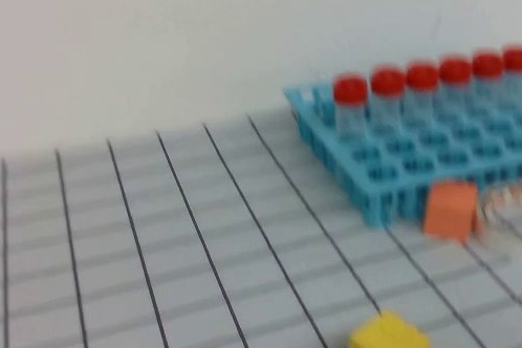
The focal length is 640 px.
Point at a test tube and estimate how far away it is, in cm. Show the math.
Pixel: (349, 90)
Edges: (350, 73), (350, 138)
Size in pixels = 138 - 73 = 65 px
Physical size ~ 5.3 cm
Distance = focal length * physical size / size in pixels = 640 * 5.3 / 65 = 52.2 cm
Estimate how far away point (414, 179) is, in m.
0.49
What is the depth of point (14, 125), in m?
0.57
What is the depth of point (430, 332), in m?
0.41
